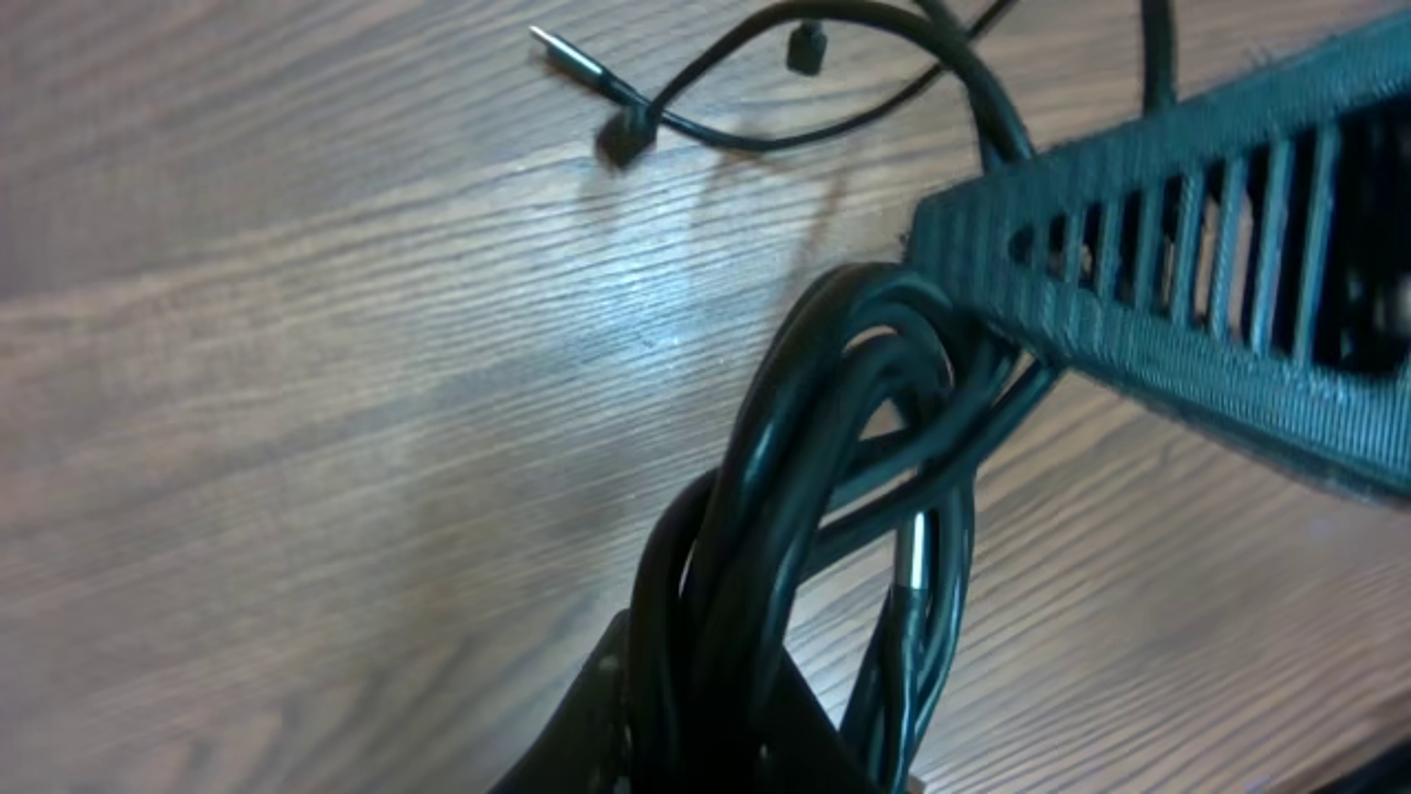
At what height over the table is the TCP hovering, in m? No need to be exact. 0.18 metres
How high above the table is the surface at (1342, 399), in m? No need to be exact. 0.20 metres
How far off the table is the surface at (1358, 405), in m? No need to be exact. 0.21 metres
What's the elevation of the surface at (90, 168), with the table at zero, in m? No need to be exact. 0.00 metres
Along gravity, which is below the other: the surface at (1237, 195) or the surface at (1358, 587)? the surface at (1358, 587)
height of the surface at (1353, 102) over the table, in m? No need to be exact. 0.20 metres
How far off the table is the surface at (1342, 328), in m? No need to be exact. 0.20 metres
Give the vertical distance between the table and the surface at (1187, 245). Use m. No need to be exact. 0.19 metres
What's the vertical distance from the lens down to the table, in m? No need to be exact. 0.28 metres
